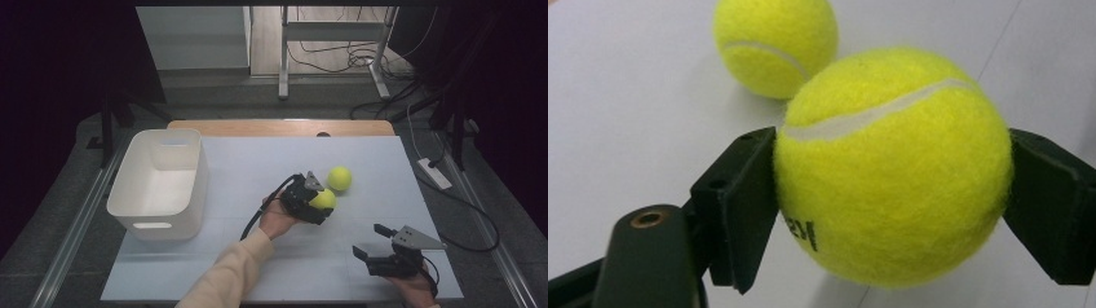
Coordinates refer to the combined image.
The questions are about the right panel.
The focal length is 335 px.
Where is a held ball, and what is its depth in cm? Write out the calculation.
Pixel: (775, 42)
Edge pixels: (717, 47), (836, 47)
Span in pixels = 836 - 717 = 119 px
Physical span ≈ 6.1 cm
Depth = focal length * physical span / span in pixels = 335 * 6.1 / 119 = 17.2 cm
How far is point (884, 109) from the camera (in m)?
0.080
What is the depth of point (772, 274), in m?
0.159
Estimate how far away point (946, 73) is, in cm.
8.8
